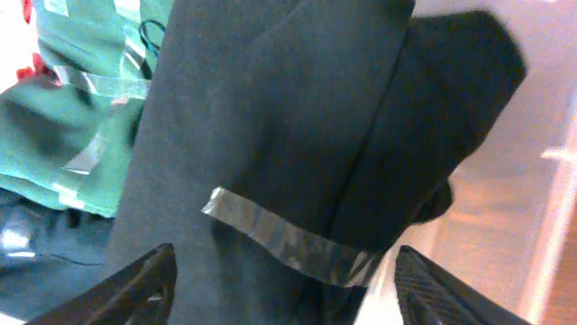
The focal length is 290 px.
### which direction should the robot hand go, and how much, to face the green cloth located at x=82, y=118 straight on
I need it in millimeters.
118 to the left, 24 up

### How far is the green cloth located at x=82, y=118 beyond where the jaws currently end, along the gripper axis (millimeters)? Just the number.
90

